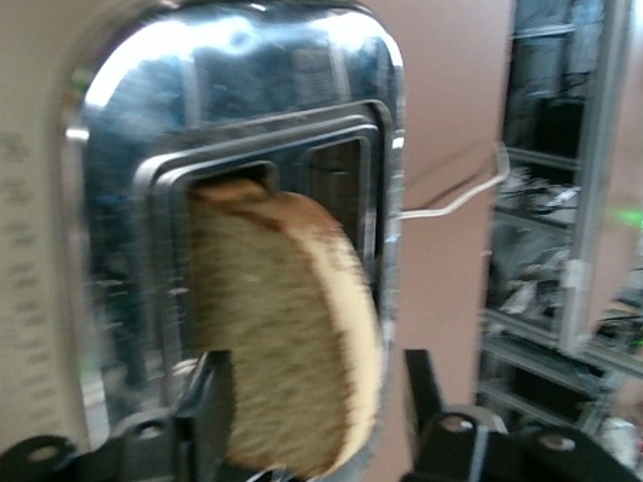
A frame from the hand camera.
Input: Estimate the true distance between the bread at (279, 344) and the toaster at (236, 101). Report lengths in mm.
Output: 77 millimeters
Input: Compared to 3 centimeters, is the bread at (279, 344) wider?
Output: Yes.
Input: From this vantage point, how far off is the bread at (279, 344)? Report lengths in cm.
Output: Somewhere near 17.3 centimeters.
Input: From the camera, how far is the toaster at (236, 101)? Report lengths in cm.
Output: The toaster at (236, 101) sits about 16.7 centimeters away.
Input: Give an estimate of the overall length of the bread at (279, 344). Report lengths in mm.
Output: close to 101 millimeters
